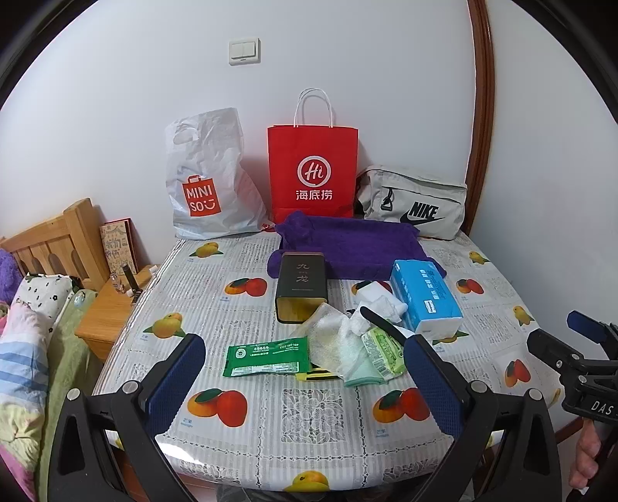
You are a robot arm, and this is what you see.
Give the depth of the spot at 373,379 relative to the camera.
I'd say 27.8 cm.
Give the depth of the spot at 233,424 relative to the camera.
I'd say 24.2 cm.
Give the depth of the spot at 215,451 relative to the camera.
I'd say 20.8 cm.
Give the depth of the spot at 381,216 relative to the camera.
I'd say 62.5 cm.
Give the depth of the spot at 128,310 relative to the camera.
I'd say 59.9 cm.
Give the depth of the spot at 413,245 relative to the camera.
I'd say 54.9 cm.
